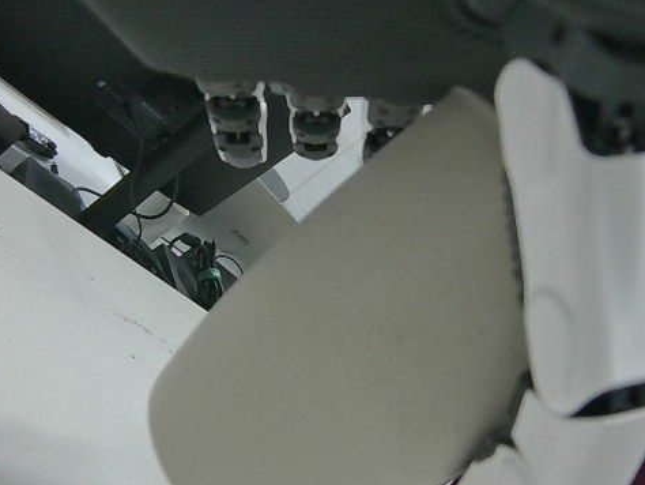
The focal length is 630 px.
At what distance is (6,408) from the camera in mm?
364

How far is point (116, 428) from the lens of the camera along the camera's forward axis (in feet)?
1.483

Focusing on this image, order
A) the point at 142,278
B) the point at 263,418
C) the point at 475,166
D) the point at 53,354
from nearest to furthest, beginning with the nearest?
the point at 475,166 → the point at 263,418 → the point at 53,354 → the point at 142,278

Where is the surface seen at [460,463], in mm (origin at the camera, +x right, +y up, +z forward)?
(25, -40, 114)

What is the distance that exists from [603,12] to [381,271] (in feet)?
0.185

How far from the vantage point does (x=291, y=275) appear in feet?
0.388

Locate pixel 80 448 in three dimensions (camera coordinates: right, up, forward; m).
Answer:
(-0.155, -0.132, 0.400)

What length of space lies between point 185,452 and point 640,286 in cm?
9.9

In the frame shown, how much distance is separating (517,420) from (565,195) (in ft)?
0.126

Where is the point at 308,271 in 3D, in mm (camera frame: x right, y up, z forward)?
(-3, -5, 116)

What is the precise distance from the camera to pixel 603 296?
0.247ft

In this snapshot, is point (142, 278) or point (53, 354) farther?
point (142, 278)

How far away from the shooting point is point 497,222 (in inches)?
3.97

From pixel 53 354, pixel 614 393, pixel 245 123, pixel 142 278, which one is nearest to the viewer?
pixel 614 393

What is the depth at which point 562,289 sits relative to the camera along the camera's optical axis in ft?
0.258

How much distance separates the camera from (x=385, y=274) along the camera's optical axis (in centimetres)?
10.9

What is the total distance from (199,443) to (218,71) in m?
0.079

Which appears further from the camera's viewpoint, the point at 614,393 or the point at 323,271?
the point at 323,271

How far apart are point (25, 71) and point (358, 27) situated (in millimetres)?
709

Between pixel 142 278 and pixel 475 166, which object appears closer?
pixel 475 166

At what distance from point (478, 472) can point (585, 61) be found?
0.071 m

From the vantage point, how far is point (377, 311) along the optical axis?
11.0cm

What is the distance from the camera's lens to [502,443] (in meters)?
0.108
